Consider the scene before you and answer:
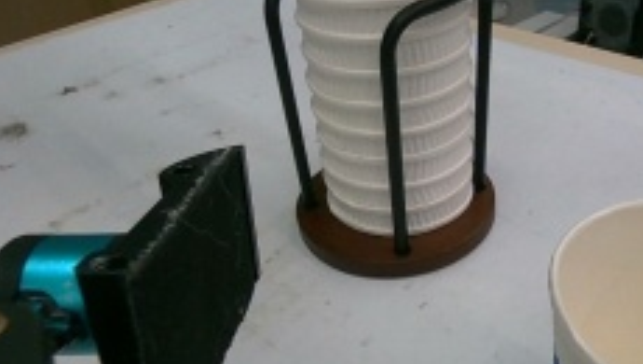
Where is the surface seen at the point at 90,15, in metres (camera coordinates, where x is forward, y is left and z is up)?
(2.003, 0.680, 0.499)

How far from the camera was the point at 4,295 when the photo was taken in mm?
82

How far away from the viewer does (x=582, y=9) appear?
1.547 metres

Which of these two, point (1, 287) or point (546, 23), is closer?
point (1, 287)

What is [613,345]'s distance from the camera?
18.5cm

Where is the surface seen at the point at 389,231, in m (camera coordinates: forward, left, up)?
(0.295, -0.034, -0.024)

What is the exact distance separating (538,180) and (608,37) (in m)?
1.392

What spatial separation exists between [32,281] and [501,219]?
26.7cm

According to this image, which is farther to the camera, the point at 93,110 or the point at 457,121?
the point at 93,110

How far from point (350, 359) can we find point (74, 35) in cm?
52.4

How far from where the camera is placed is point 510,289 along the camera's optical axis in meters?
0.271

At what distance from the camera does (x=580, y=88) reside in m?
0.424

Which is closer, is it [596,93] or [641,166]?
[641,166]

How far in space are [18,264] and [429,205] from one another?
223mm

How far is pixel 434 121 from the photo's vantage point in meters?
0.267

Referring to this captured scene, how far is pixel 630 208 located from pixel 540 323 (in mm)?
101

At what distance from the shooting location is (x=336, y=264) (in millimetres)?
300

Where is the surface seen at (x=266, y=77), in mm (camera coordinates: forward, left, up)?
(511, 41, 84)

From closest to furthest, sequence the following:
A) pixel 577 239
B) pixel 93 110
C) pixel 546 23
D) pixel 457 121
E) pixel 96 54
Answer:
pixel 577 239 < pixel 457 121 < pixel 93 110 < pixel 96 54 < pixel 546 23

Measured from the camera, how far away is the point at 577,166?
13.51 inches

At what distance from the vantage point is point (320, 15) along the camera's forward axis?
0.253 metres

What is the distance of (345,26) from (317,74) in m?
0.034

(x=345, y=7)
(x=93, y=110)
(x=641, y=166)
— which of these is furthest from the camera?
(x=93, y=110)
